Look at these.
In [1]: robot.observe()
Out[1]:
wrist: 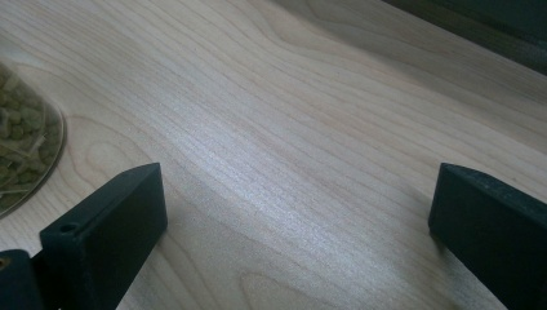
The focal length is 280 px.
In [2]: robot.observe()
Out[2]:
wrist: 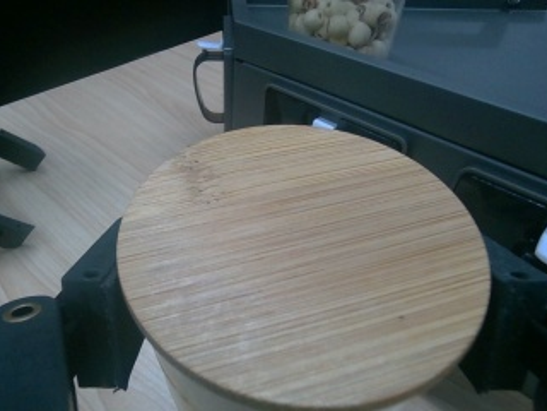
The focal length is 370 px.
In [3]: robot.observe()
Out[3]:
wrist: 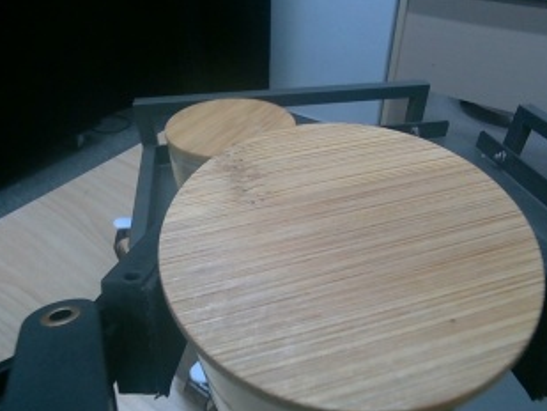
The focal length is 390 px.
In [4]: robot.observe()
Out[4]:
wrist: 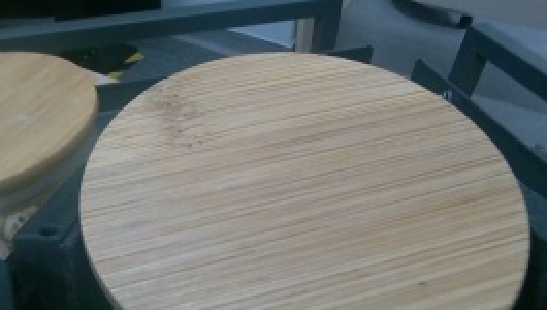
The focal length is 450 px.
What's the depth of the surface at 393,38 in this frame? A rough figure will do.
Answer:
approximately 185 centimeters
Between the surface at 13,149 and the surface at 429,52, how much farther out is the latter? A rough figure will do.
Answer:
approximately 167 centimeters
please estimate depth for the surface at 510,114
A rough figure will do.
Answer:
approximately 157 centimeters
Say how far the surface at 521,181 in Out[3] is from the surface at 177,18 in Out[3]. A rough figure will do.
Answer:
approximately 155 centimeters
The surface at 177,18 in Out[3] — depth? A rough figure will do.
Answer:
approximately 153 centimeters
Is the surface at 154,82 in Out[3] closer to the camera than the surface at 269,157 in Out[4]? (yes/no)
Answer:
no
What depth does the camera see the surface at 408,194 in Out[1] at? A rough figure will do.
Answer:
approximately 12 centimeters
